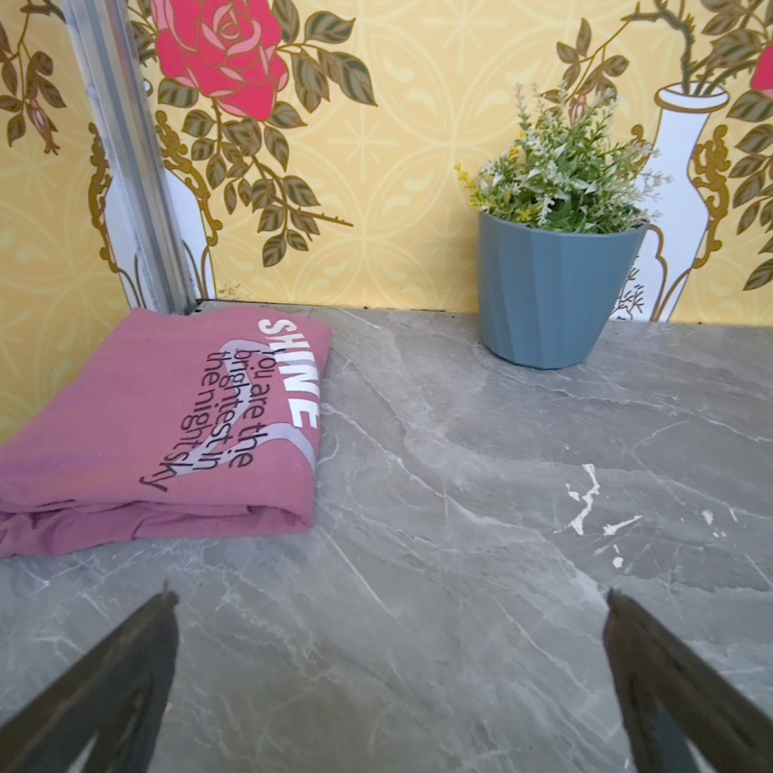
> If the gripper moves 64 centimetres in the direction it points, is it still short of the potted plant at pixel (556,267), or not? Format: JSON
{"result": false}
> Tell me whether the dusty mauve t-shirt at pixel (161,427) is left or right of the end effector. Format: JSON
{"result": "left"}
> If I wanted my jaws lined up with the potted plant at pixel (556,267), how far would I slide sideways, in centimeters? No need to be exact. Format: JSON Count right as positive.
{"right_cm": 13}
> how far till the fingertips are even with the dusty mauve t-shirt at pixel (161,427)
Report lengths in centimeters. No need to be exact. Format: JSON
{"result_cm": 18}
